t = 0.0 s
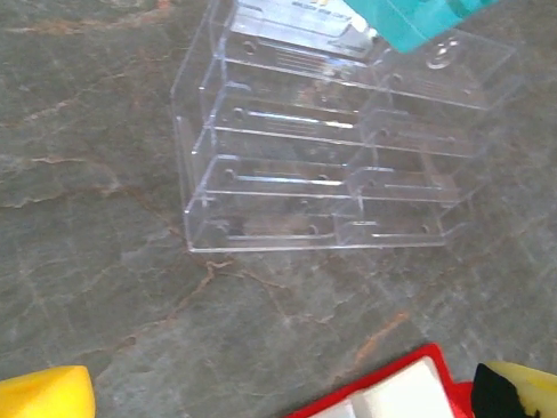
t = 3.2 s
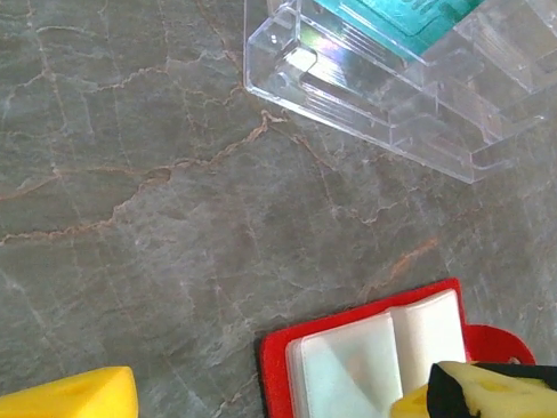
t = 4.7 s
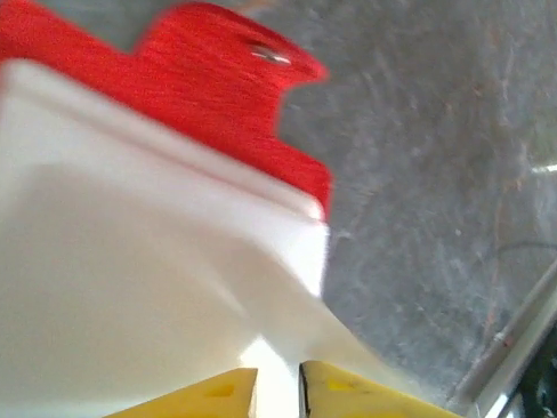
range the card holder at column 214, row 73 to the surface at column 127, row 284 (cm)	6.3
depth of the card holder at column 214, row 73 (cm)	12.8
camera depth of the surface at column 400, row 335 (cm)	19.3
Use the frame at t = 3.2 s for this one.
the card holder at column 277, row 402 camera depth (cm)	16.0
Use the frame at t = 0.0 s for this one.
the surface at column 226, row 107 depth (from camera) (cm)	21.8
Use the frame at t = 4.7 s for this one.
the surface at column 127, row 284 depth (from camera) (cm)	10.7
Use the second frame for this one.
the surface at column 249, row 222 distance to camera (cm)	17.4
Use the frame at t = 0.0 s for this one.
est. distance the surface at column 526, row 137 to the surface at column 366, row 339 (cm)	30.5
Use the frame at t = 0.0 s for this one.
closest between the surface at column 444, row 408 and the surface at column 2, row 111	surface at column 2, row 111
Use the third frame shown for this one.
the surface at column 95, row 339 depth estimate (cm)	10.2
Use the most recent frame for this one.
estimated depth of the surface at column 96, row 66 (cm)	10.5
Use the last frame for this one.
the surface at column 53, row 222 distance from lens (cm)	9.5
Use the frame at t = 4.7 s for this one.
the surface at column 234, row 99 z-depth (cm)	13.3
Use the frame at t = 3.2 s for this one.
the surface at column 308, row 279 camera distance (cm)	19.0
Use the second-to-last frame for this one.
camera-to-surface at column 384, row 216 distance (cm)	23.5
